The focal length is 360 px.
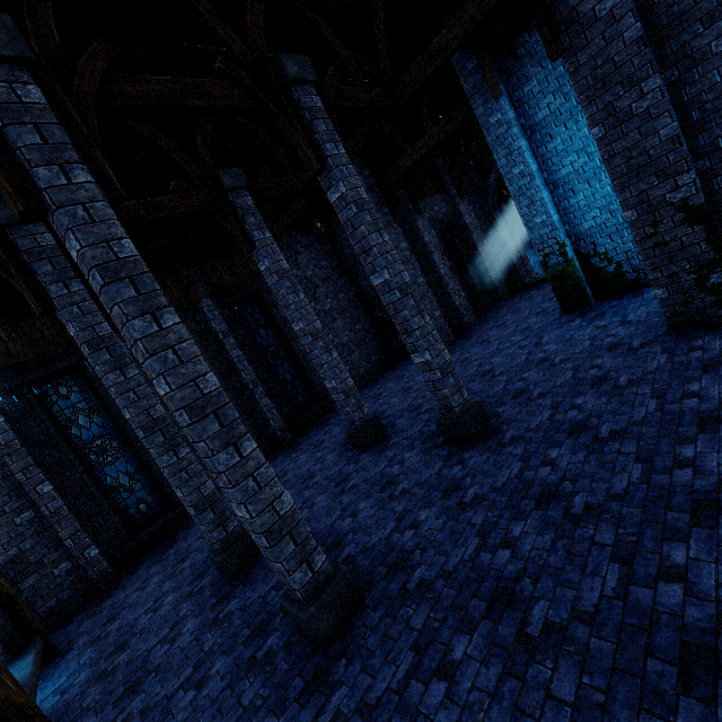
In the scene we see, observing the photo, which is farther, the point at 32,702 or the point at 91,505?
the point at 91,505

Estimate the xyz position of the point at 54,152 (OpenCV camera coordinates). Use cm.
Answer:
(-300, -204, 353)

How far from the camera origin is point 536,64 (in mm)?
9008

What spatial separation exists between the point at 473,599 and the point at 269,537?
2.27 metres

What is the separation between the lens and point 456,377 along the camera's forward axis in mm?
6805

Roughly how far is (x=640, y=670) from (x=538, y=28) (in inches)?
329

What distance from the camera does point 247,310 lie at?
13453mm

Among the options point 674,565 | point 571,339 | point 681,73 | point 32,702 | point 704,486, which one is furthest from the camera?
point 571,339

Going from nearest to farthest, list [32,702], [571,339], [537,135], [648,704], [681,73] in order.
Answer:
[648,704]
[32,702]
[681,73]
[571,339]
[537,135]

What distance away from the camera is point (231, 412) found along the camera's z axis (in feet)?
13.3

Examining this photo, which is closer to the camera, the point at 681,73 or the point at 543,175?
the point at 681,73

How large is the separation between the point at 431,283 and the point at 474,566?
12.4 m

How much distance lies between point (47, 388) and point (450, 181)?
688 inches

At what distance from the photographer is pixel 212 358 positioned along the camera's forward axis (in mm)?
12062

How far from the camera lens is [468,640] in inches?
134

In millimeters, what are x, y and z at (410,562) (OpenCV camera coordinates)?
(639, 2623, 4703)

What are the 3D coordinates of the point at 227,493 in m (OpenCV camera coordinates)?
(-1.52, 1.50, 4.09)

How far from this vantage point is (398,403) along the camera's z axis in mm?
11078

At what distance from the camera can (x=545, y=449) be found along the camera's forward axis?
5.46 m

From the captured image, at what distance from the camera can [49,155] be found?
3.50 m

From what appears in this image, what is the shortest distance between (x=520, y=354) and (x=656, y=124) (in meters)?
5.36

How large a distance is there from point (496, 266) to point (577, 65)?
12.8 meters
